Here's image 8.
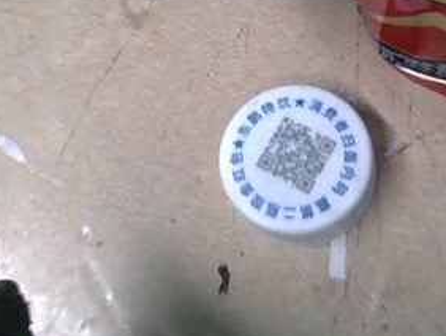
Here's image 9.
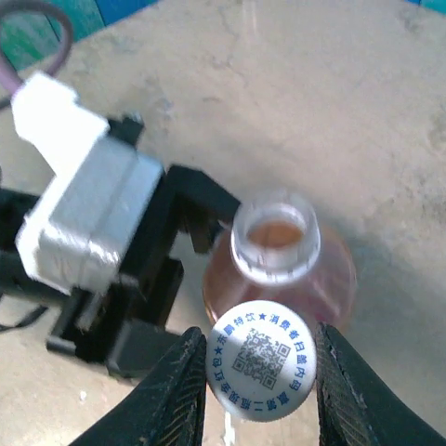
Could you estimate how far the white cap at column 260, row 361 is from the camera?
3.6 inches

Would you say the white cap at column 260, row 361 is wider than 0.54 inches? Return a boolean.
true

